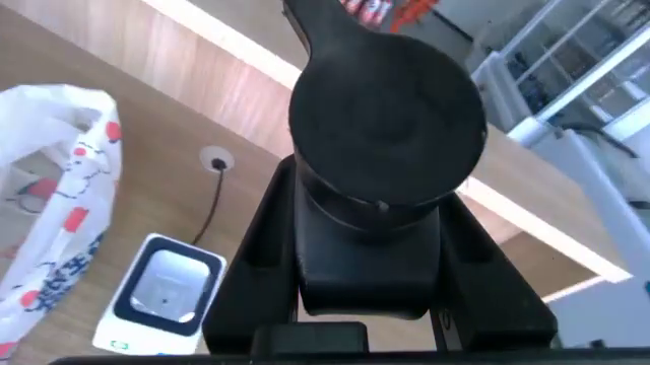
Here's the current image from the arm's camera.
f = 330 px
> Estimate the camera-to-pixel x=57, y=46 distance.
55 cm, roughly.
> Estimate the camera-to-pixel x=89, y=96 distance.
41 cm, roughly.
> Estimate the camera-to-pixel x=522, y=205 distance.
41 cm, roughly.
